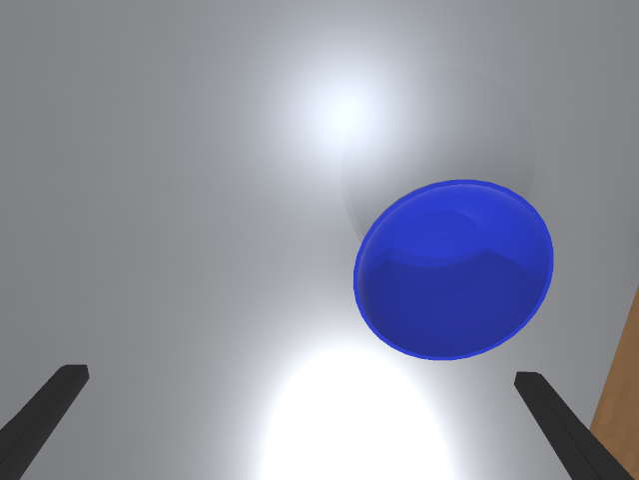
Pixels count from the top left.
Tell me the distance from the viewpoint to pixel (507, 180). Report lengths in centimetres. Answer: It's about 29.9 cm away.
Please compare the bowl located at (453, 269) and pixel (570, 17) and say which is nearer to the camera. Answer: Going with pixel (570, 17).
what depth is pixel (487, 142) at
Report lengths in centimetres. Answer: Roughly 28.9 cm.
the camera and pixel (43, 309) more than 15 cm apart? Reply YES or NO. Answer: YES.
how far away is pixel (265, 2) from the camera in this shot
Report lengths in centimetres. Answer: Around 25.8 cm.
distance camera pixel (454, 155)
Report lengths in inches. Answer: About 11.5 in from the camera.
